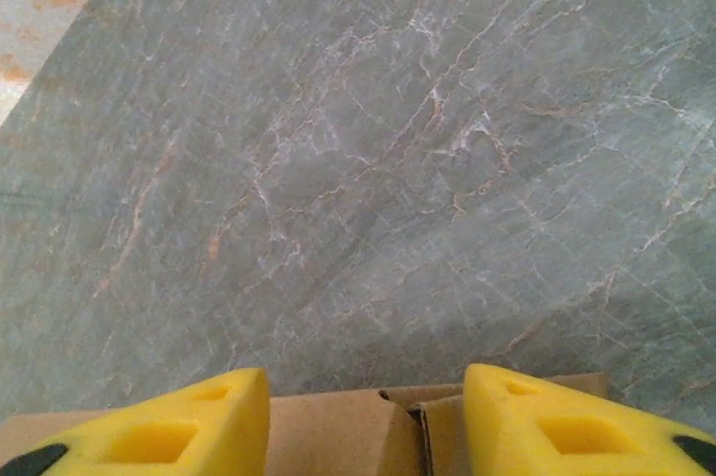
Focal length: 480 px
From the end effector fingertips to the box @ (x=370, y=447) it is 1.7 cm.
